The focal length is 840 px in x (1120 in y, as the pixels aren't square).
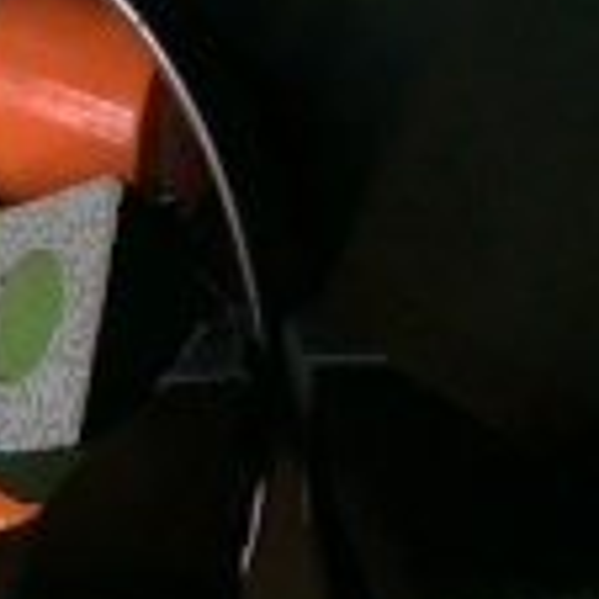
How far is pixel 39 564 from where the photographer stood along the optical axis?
2.98 inches

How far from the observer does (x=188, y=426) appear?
0.101 m

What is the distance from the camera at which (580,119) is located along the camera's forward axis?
15.0cm

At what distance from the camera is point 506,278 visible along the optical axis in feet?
0.523

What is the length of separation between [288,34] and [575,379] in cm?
7.2

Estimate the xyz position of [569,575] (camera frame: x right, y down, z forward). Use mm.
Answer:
(23, 18, 76)

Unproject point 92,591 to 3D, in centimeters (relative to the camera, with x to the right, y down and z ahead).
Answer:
(-1.8, 1.9, 7.3)

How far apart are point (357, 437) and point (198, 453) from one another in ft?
0.062

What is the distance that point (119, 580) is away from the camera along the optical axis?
74 mm

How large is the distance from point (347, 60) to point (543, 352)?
55 millimetres

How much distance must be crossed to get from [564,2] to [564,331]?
4.5cm

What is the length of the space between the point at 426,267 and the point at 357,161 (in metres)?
0.020

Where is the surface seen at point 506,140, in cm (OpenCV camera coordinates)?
(3.7, -2.2, 15.3)

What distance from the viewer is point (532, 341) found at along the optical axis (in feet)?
0.531

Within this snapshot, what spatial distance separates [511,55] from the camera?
0.488ft

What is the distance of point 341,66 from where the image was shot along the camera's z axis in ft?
0.508

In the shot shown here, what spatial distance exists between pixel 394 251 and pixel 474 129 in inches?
0.90

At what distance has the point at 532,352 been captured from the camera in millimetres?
162
